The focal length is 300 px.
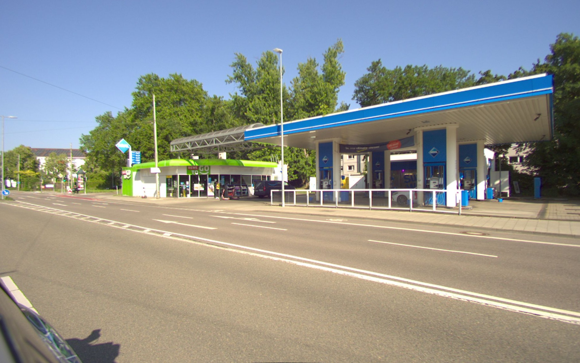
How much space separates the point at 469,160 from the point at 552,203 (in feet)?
19.3

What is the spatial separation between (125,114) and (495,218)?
81078mm

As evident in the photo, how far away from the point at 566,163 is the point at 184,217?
116 feet

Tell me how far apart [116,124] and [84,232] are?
67317 mm

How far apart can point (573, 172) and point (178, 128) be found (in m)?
54.9

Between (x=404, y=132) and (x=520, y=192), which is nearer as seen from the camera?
(x=404, y=132)

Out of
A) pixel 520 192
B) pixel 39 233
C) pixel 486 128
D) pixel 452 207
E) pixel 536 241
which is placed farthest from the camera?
pixel 520 192

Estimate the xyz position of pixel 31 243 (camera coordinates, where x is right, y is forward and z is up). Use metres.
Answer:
(-6.52, 7.73, -1.57)

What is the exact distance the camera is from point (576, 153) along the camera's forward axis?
27.4 m

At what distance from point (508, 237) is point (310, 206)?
37.4 feet

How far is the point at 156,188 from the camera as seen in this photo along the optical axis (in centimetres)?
3492

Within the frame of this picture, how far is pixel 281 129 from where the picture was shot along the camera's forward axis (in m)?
20.5

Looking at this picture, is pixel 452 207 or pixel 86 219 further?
pixel 452 207

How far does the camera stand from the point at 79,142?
69.5 m

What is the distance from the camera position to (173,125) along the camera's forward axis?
5575 cm

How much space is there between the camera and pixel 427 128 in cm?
1784

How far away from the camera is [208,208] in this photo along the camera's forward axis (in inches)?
863

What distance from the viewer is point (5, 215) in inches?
613

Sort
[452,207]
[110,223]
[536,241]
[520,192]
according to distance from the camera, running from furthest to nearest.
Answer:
[520,192] > [452,207] > [110,223] > [536,241]

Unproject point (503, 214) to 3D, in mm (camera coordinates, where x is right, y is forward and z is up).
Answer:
(9887, 13687, -1482)

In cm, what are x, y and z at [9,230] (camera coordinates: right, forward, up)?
(-942, 1028, -164)

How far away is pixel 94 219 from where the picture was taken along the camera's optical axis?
44.1ft

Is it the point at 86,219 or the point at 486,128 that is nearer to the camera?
the point at 86,219
